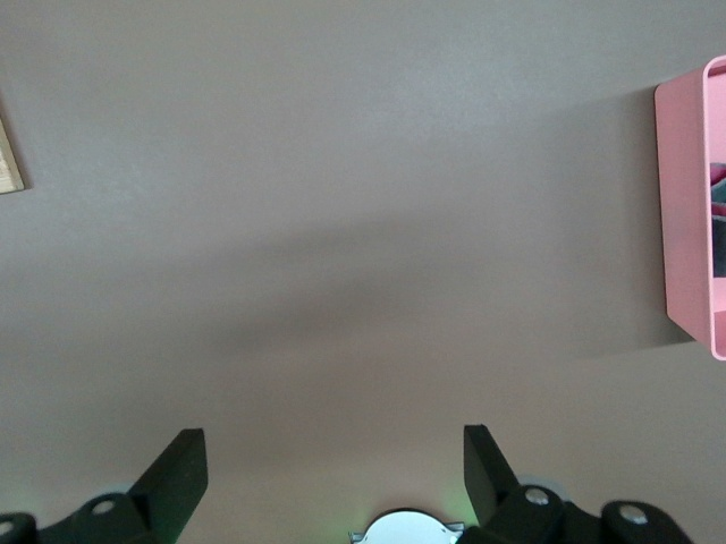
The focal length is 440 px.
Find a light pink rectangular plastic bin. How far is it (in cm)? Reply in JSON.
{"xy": [692, 101], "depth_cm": 44.5}
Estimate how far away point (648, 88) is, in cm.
51.4
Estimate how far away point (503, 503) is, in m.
0.105
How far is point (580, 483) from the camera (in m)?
0.655
